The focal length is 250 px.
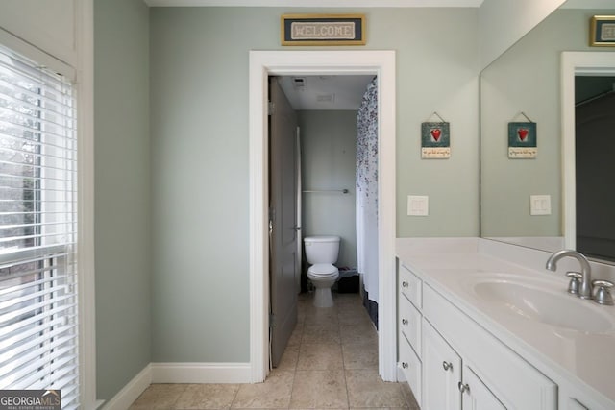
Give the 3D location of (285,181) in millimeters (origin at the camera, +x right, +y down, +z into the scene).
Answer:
(-183, -195, 2156)

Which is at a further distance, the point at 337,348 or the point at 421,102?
the point at 337,348

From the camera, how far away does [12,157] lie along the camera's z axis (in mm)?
961

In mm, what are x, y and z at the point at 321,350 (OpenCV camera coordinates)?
(112, 1169, 2039)

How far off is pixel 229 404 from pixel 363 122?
8.50 ft

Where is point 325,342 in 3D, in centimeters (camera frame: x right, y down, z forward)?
(15, 117, 217)

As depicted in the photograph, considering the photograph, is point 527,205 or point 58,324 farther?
point 527,205

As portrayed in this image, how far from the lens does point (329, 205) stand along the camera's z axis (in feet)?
11.4

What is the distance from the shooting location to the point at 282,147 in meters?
2.04

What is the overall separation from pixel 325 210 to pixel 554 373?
295 cm

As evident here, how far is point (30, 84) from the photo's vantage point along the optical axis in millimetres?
1017

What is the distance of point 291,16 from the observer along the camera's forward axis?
5.40 feet

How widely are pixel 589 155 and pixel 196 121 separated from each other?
202 cm

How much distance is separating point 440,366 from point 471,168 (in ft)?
4.00

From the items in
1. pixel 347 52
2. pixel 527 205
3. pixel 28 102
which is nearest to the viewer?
pixel 28 102

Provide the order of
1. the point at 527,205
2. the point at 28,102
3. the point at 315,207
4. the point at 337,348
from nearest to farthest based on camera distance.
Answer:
1. the point at 28,102
2. the point at 527,205
3. the point at 337,348
4. the point at 315,207

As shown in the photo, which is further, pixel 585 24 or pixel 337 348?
pixel 337 348

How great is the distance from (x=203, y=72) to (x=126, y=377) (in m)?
1.93

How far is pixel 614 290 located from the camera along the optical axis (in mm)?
902

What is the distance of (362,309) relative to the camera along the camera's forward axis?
2.83m

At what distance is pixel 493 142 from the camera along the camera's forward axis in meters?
1.57

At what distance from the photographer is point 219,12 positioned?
5.50 feet

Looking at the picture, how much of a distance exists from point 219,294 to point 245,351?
42 centimetres
